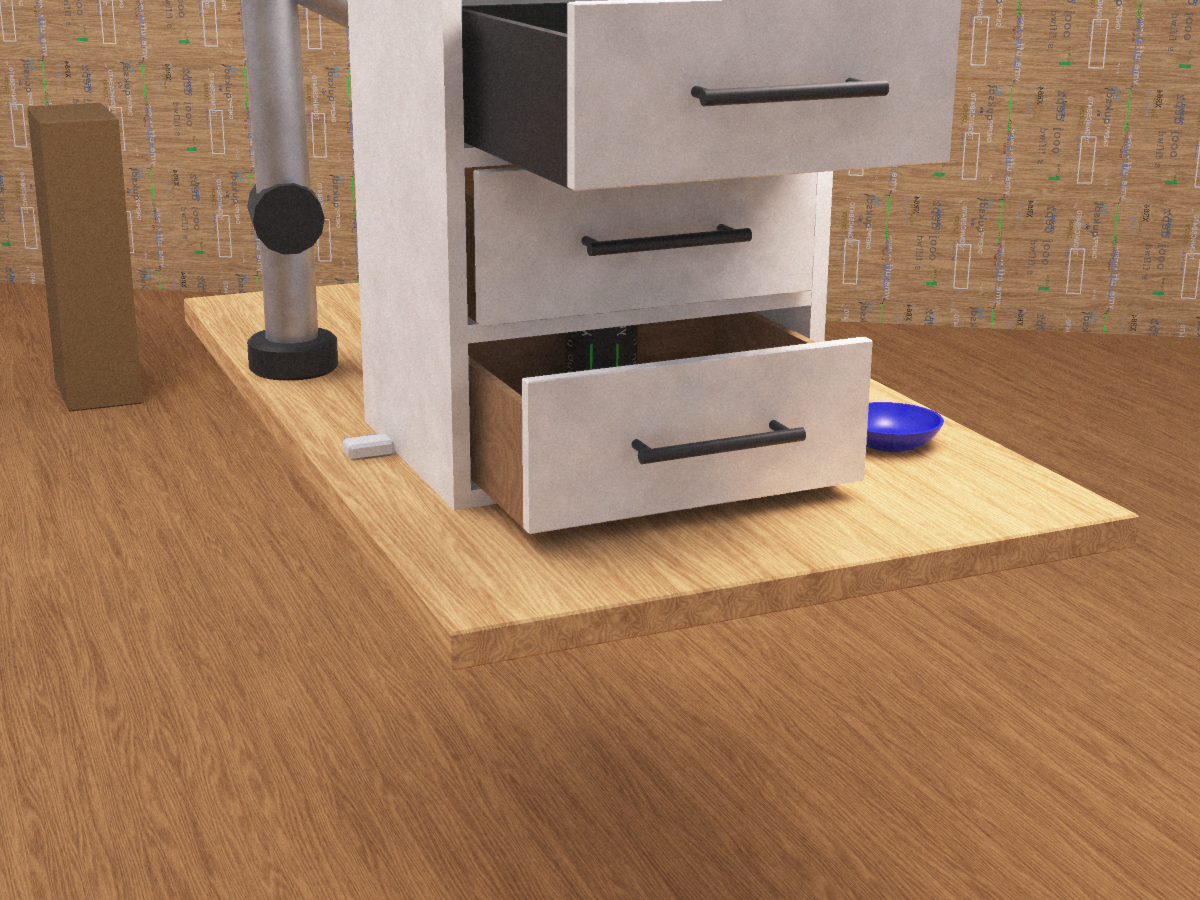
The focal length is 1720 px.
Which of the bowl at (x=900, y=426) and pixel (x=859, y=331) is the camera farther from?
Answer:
pixel (x=859, y=331)
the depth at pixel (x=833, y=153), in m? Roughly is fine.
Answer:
1.2 meters
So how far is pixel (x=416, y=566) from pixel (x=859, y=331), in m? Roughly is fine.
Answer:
3.2 meters
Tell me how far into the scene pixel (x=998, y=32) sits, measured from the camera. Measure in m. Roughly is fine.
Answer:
4.1 meters
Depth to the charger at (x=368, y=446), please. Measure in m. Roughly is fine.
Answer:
1.5 meters
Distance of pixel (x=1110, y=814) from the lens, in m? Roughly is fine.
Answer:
2.2 meters
